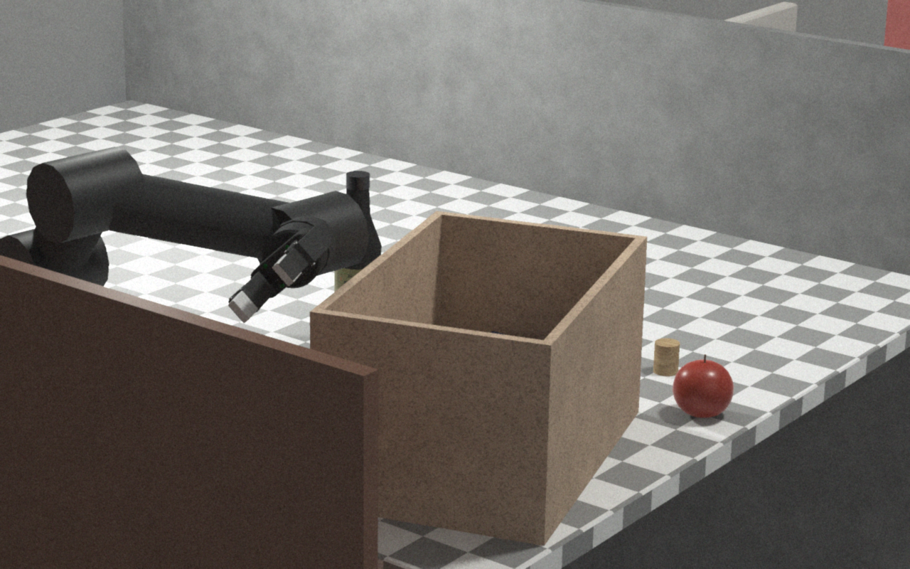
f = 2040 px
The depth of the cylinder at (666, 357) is 8.3 feet.
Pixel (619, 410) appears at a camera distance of 7.7 feet.
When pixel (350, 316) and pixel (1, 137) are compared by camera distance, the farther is pixel (1, 137).
